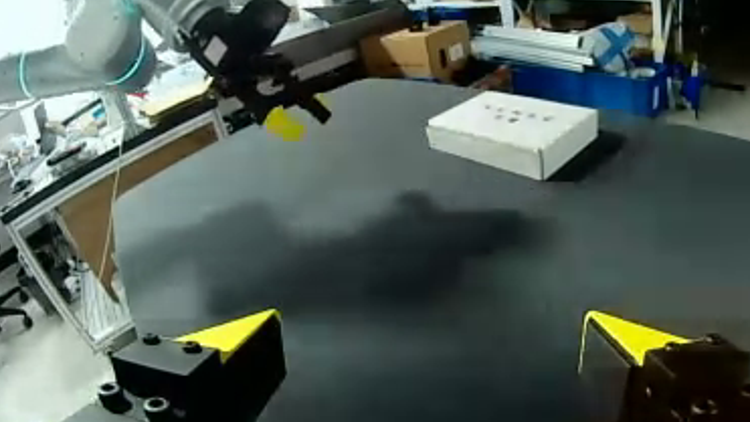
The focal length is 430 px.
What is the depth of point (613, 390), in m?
0.082
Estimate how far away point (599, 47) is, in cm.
227.2
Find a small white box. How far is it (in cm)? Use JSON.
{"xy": [512, 132], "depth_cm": 55.1}
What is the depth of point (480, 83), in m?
2.330
